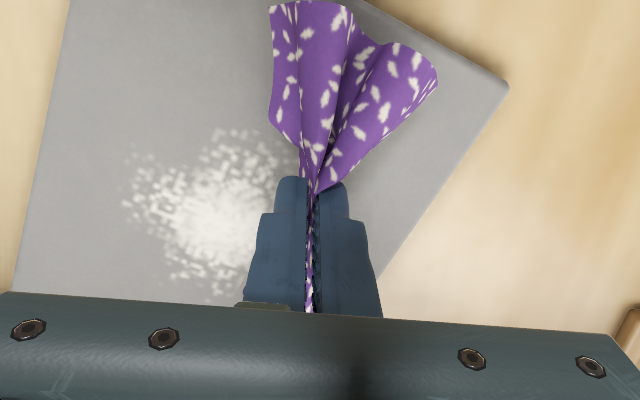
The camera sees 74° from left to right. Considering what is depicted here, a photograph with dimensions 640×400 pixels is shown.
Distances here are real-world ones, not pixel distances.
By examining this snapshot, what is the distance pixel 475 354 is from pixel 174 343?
49 mm

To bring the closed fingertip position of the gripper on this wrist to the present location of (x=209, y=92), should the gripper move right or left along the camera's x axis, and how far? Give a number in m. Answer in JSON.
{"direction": "left", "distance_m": 0.044}

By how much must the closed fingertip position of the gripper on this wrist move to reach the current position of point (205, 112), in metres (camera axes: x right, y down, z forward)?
(-0.047, -0.039, 0.024)

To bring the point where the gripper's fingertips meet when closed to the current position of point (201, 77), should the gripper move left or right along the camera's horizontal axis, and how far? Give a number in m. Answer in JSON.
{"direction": "left", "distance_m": 0.046}

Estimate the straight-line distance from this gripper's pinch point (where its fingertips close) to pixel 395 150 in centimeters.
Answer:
5.6

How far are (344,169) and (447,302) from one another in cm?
15.3

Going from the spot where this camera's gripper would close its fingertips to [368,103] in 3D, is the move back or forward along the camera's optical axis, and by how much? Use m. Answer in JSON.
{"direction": "back", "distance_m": 0.027}

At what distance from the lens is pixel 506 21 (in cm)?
18.3

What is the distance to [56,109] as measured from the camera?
186 millimetres

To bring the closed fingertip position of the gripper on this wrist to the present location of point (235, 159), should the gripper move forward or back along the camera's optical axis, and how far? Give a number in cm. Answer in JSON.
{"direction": "forward", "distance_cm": 3.5}

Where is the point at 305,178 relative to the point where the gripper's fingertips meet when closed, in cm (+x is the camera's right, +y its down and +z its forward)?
(-0.2, -0.8, -0.6)

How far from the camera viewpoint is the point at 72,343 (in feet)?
0.214

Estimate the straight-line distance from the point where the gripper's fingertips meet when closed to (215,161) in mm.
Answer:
60

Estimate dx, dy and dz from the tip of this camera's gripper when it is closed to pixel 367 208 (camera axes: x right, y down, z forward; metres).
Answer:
(0.027, 0.004, 0.048)

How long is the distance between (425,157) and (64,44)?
0.529ft

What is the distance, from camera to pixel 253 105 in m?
0.187

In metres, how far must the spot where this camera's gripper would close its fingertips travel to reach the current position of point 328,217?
0.031

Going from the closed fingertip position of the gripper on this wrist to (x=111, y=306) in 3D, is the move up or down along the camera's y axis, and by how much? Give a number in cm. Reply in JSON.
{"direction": "down", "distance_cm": 1.8}

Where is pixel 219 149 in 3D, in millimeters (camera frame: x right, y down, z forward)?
(-46, -23, 196)

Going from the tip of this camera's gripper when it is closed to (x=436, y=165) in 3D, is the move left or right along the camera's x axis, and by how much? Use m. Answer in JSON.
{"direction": "right", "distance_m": 0.059}
